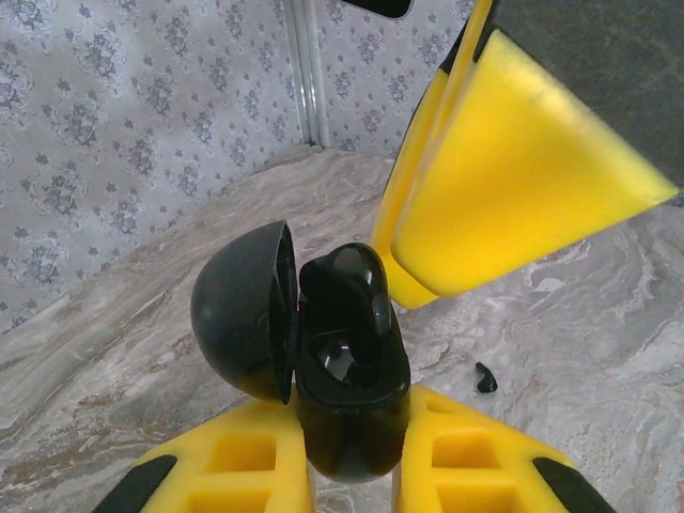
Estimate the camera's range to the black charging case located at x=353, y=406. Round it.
7 centimetres.
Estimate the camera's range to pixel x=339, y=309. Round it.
8 centimetres.
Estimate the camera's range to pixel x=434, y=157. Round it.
7 centimetres.
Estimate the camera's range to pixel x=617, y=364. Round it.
36 centimetres.
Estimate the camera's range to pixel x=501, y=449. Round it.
6 centimetres.
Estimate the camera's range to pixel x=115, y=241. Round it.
57 centimetres.
